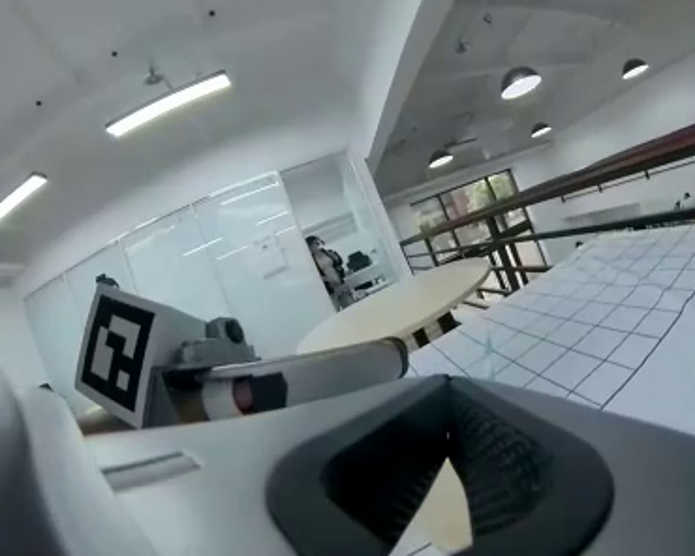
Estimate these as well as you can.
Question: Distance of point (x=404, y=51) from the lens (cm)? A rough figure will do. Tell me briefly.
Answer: Looks like 148 cm.

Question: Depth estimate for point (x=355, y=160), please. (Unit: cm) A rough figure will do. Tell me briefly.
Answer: Around 343 cm.

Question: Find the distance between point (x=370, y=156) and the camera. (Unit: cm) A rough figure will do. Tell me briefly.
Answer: Depth: 340 cm.

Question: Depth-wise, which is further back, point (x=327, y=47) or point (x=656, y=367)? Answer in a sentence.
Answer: My answer is point (x=327, y=47).

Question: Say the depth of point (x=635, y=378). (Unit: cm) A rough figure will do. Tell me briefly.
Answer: About 21 cm.

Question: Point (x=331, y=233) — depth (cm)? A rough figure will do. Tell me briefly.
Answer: About 538 cm.

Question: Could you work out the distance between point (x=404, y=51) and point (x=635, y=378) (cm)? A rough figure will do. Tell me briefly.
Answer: Best guess: 203 cm.

